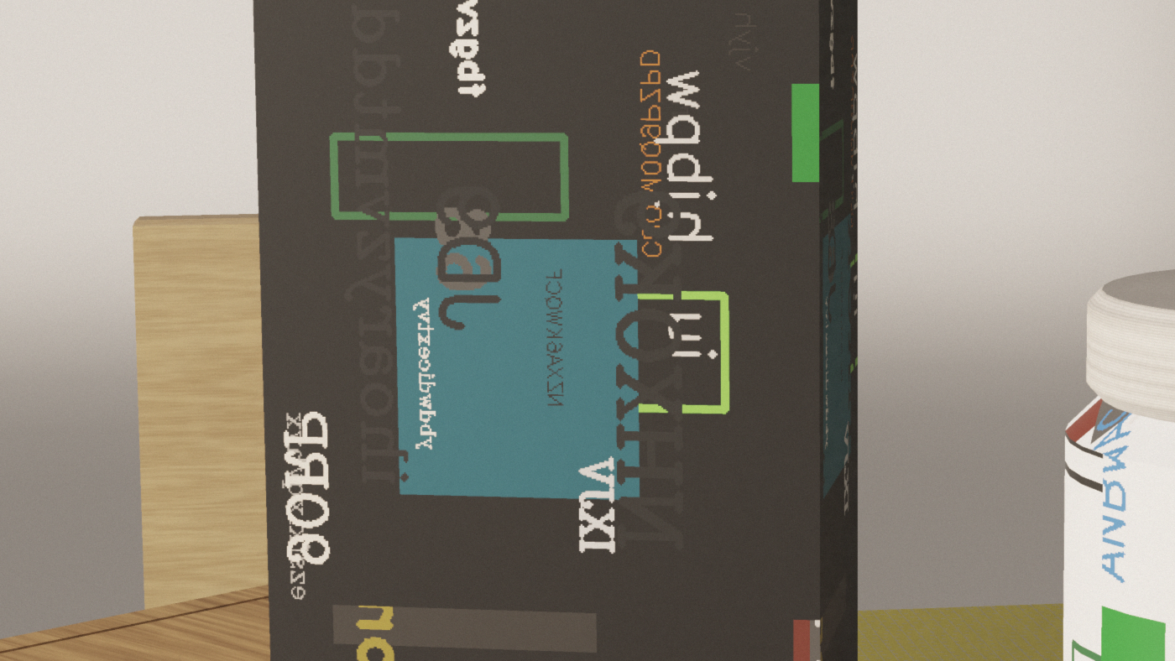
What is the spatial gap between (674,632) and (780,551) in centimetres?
2.5

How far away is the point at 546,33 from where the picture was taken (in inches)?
22.45

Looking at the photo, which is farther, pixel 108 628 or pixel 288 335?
pixel 108 628

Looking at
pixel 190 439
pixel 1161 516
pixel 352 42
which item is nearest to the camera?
pixel 1161 516

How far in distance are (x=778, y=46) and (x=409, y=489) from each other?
107 millimetres

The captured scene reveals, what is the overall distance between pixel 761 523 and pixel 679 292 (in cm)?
4.5

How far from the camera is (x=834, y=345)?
59.2 centimetres

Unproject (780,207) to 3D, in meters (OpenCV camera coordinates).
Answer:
(0.034, -0.022, 0.566)

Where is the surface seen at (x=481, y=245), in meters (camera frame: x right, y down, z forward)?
(-0.019, -0.015, 0.578)

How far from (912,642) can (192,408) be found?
300.4cm

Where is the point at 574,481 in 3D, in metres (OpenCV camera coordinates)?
(-0.002, 0.028, 0.581)

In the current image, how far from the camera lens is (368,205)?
58.1 cm

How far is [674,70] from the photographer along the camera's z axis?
567 mm

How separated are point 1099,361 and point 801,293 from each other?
13.8 cm

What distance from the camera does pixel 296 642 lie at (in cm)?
59.5

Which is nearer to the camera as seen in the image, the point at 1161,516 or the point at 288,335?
the point at 1161,516

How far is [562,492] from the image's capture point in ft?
1.91

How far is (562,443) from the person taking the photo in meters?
0.58

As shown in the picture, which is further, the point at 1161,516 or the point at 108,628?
the point at 108,628

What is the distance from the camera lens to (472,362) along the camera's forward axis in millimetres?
581

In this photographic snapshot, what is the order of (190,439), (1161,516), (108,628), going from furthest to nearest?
(190,439) → (108,628) → (1161,516)

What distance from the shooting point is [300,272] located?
0.58 metres
